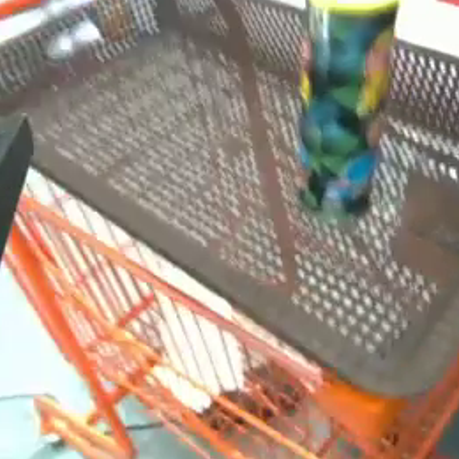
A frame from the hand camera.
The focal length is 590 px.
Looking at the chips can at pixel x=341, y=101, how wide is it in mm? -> 56 mm
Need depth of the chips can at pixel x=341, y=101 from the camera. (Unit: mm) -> 431 mm
